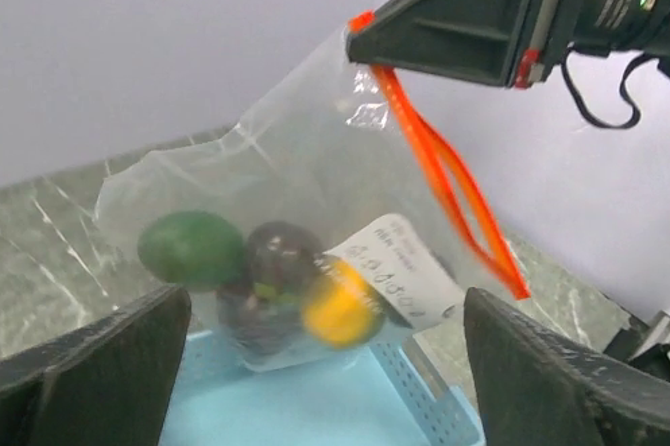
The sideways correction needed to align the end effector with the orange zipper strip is 43 millimeters right.
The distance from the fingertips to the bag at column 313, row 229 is 199 millimeters.
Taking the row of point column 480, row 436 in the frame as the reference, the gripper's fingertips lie above it.
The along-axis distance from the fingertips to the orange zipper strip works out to 141 millimeters.
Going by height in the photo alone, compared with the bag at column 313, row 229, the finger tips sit lower.
